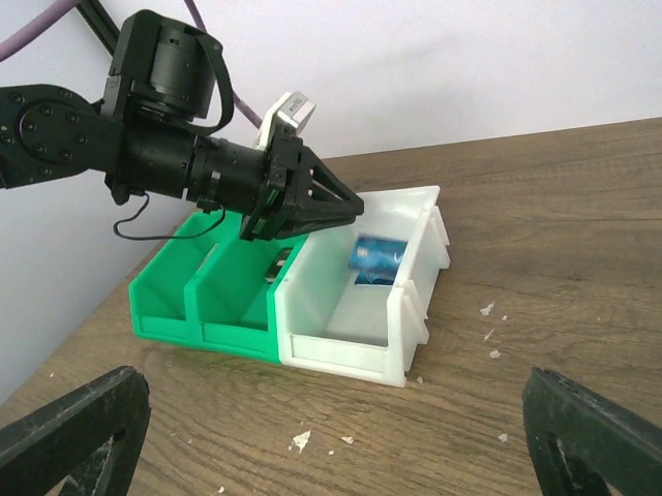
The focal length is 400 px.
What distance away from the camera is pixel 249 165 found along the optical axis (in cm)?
31.7

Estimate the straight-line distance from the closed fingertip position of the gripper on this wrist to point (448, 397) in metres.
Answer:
0.25

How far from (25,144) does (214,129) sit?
0.397 feet

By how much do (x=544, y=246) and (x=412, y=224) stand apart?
0.12m

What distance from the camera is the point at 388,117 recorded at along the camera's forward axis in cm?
60.3

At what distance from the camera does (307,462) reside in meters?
0.32

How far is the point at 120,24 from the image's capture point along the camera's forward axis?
709mm

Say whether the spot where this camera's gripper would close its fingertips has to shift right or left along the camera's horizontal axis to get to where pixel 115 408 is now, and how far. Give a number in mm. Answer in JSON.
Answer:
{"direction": "left", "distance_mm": 45}

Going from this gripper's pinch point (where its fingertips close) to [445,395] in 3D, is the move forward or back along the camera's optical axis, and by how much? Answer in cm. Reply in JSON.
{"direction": "forward", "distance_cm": 21.8}

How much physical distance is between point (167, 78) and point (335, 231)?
0.22 meters

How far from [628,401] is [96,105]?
40.8cm

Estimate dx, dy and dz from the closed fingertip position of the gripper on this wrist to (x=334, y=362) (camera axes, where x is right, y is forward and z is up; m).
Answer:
(0.003, 0.242, -0.061)

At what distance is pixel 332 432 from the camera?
13.00 inches

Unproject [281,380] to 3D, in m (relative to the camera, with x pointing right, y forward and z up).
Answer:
(-0.046, 0.392, -0.129)

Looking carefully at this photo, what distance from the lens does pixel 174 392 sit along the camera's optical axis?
0.44 meters

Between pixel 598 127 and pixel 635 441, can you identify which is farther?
pixel 598 127

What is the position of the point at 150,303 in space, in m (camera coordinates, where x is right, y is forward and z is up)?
(-0.225, 0.506, -0.070)

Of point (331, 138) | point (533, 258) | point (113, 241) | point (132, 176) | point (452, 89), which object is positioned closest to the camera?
point (132, 176)

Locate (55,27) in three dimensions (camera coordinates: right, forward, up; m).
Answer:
(-0.453, 0.662, 0.366)

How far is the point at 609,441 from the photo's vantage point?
2.61 inches

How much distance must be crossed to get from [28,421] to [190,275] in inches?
20.04

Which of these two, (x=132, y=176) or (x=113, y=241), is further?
(x=113, y=241)

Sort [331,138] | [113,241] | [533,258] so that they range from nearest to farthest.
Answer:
1. [533,258]
2. [331,138]
3. [113,241]

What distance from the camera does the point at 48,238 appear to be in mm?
664

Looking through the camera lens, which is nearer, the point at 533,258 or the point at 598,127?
the point at 533,258

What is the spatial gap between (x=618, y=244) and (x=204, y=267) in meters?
0.40

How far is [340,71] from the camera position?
58.4 centimetres
